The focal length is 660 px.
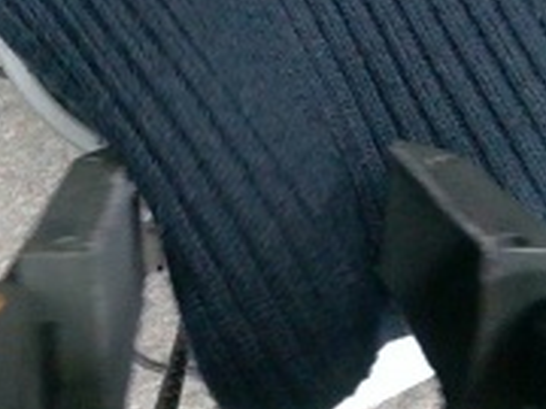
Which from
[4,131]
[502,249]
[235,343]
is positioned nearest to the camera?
[502,249]

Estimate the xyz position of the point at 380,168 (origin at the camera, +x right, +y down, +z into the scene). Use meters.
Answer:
(0.019, -0.007, 0.122)

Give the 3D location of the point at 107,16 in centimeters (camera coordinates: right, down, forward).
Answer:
(-3.0, -3.4, 11.8)

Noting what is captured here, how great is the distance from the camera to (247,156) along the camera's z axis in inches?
4.50

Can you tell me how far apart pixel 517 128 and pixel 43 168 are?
0.81m

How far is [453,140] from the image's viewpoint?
127 millimetres

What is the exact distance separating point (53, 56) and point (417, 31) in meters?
0.07

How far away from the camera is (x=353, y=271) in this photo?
4.57 inches

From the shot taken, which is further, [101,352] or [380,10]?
[380,10]

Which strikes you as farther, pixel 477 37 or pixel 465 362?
pixel 477 37

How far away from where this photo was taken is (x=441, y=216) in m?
0.09

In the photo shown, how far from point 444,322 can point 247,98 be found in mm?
53

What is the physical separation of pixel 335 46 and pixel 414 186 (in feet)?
0.13

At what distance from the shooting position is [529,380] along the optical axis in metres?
0.08

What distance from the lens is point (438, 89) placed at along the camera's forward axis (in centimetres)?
12.8

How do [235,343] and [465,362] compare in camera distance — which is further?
[235,343]

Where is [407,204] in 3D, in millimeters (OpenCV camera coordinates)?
(20, 0, 101)

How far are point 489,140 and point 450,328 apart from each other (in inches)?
2.05

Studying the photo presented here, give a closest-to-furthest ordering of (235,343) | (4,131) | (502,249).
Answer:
(502,249), (235,343), (4,131)

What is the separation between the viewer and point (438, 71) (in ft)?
0.42

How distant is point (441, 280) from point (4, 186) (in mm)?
856

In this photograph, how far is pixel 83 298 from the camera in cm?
7.9

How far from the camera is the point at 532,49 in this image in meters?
0.13
